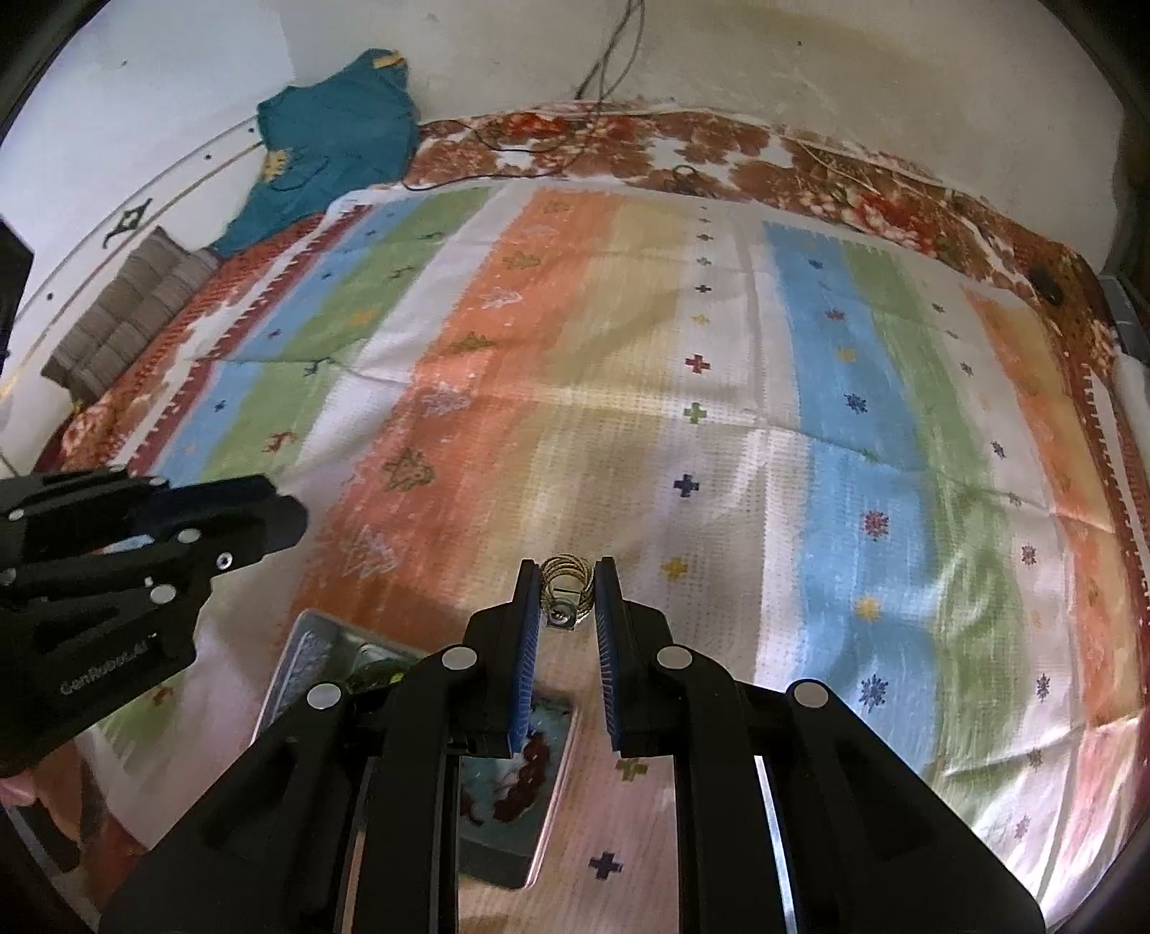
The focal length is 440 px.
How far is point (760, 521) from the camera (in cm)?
25.8
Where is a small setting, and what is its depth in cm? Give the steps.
Location: (565, 591)
Edges: (567, 554), (567, 630)
Size in pixels = 630 − 554 = 76 px
Physical size ≈ 2.2 cm
Depth = focal length × physical size / size in pixels = 440 × 2.2 / 76 = 12.7 cm
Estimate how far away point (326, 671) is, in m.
0.19
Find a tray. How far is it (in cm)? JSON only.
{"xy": [510, 835], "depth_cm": 16.6}
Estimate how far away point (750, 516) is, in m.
0.26
